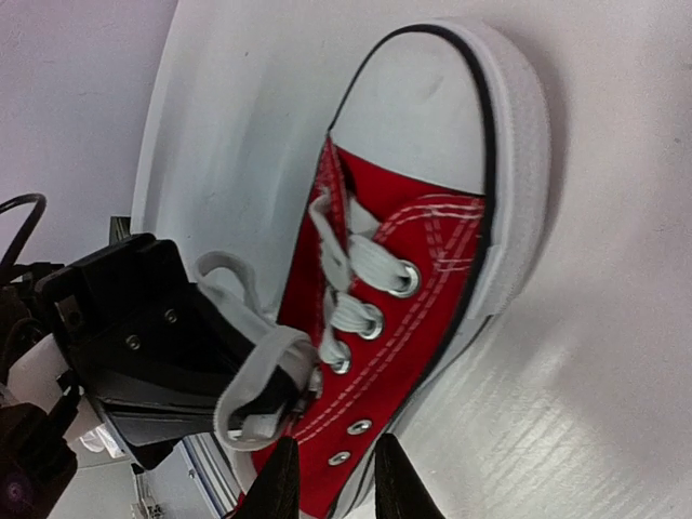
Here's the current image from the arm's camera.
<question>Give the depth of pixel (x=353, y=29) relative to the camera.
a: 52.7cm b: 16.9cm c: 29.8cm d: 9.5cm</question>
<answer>b</answer>
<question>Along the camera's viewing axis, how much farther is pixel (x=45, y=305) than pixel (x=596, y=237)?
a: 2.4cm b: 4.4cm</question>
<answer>a</answer>
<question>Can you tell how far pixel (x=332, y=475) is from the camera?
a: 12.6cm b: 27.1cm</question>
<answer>a</answer>
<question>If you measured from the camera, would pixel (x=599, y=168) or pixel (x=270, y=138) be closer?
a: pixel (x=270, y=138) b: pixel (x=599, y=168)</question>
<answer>b</answer>
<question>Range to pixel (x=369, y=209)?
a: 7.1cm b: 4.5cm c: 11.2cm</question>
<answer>c</answer>
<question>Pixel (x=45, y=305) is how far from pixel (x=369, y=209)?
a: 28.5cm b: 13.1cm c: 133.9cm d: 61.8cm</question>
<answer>b</answer>
